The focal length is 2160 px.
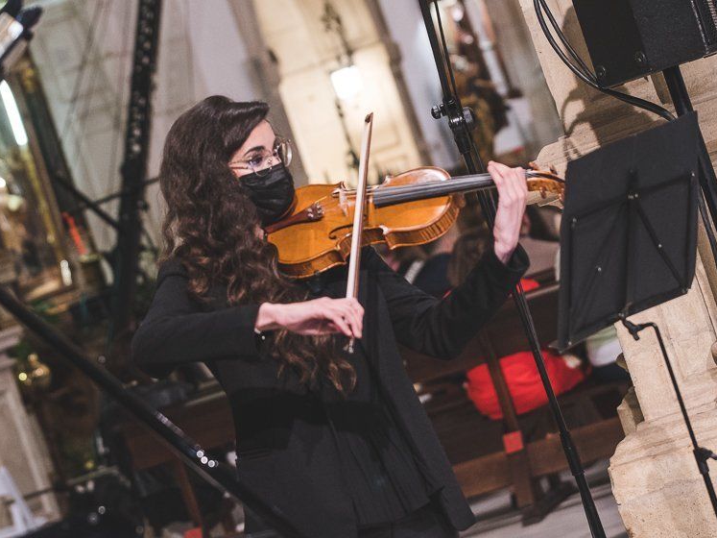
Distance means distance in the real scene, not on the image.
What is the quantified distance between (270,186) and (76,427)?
1617 cm

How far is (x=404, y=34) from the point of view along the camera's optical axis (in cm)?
2650

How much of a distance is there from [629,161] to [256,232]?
827mm

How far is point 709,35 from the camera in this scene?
218 inches

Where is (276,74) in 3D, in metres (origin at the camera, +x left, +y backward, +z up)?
(0.95, -25.15, 2.27)

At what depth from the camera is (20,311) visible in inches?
217

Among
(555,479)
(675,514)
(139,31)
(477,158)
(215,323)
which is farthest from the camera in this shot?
(139,31)

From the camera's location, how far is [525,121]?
2413 cm

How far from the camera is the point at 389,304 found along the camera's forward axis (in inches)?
185

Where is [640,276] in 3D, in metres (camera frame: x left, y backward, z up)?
(-0.61, -4.63, -0.02)

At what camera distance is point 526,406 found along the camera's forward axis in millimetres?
10330

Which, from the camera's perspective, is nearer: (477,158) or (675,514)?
(477,158)

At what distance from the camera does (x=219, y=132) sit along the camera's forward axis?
4667 millimetres

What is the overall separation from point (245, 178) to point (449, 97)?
3.07 feet

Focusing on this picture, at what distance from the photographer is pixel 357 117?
25.9 meters

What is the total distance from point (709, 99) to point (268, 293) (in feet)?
7.84

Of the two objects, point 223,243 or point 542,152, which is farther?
point 542,152

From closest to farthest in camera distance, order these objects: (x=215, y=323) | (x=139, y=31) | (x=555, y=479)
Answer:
(x=215, y=323)
(x=555, y=479)
(x=139, y=31)

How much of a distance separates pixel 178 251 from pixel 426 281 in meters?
7.76

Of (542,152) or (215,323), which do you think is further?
(542,152)

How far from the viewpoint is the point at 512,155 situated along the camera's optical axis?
75.5 feet

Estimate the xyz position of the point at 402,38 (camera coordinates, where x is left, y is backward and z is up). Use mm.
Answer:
(-542, -26501, 2823)

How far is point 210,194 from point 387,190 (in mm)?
390
